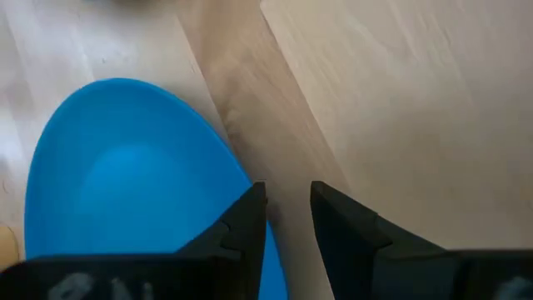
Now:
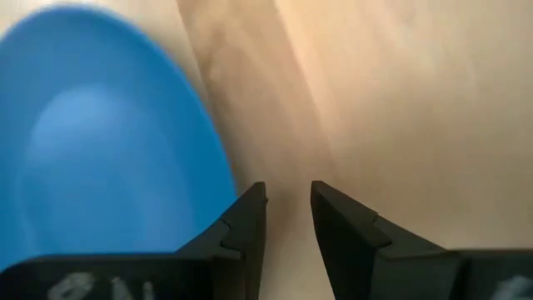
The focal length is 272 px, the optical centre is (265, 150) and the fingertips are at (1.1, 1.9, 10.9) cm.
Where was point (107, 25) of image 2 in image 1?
[140, 90]
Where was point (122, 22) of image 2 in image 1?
[152, 86]
